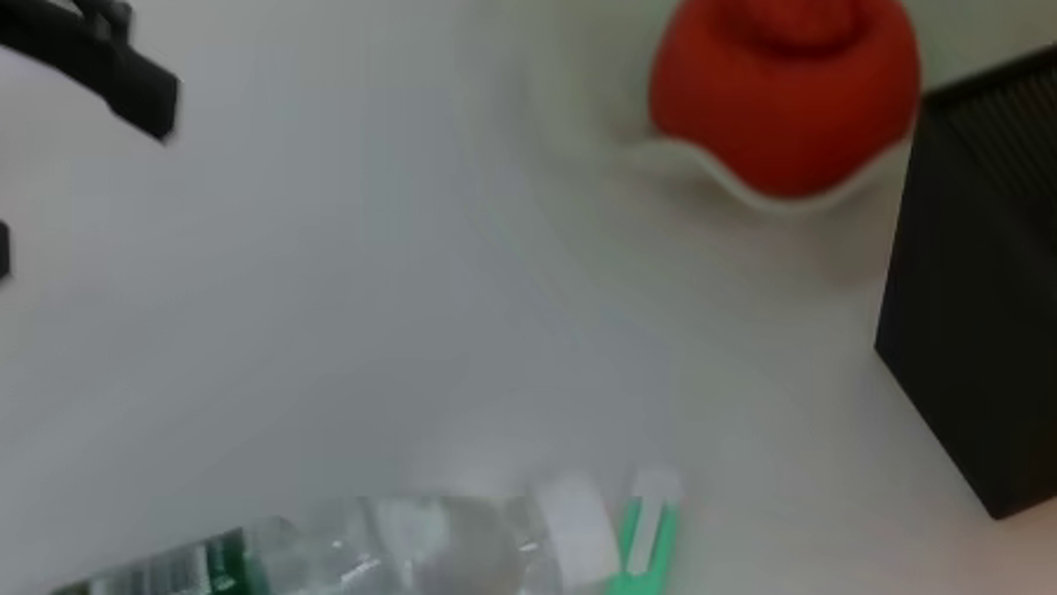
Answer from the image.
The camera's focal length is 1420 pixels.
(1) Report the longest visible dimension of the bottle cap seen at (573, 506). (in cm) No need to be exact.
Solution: Around 3 centimeters long.
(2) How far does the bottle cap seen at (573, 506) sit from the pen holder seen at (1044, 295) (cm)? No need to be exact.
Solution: About 15 centimeters, straight-line.
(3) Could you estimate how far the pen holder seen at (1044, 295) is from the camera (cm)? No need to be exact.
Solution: Roughly 33 centimeters.
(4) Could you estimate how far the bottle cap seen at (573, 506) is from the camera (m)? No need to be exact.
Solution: It's 0.42 meters away.
